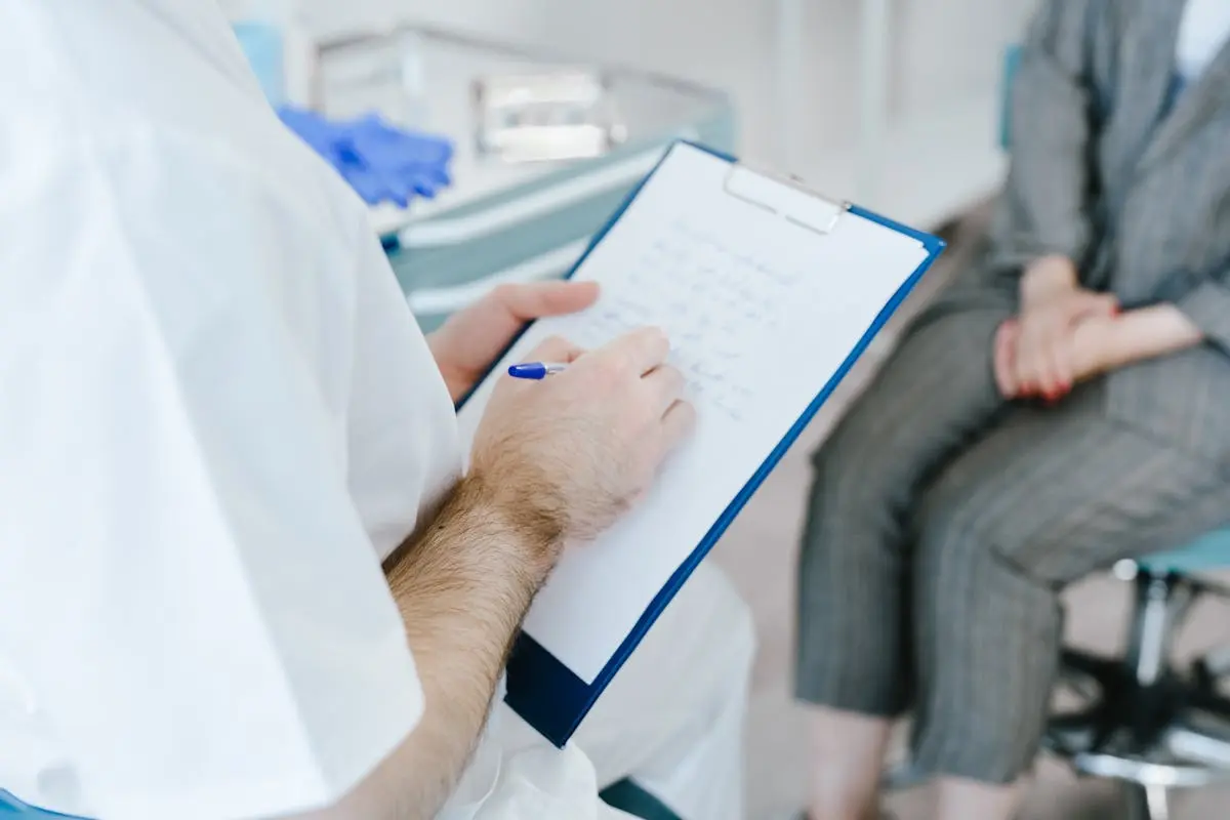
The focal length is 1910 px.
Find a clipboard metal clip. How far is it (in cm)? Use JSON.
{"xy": [785, 198], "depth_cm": 111.0}
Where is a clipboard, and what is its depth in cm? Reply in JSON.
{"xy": [773, 204], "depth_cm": 111.2}
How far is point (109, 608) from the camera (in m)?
0.79
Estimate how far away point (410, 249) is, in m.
1.40
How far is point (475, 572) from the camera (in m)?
0.94
